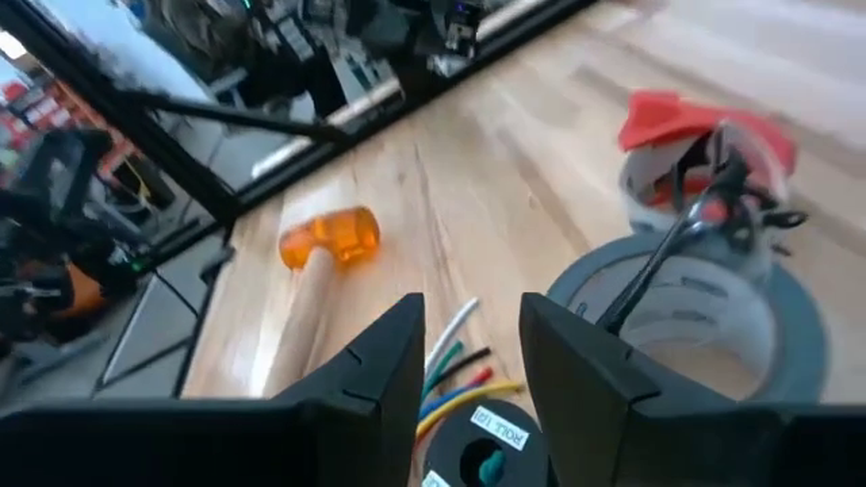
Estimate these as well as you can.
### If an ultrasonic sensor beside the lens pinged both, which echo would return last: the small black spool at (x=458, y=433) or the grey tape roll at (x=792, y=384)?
The small black spool.

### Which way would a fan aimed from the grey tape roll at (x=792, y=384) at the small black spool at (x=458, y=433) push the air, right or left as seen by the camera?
Left.

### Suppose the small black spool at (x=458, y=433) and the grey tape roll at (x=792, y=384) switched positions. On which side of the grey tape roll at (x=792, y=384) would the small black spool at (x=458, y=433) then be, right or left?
Right.

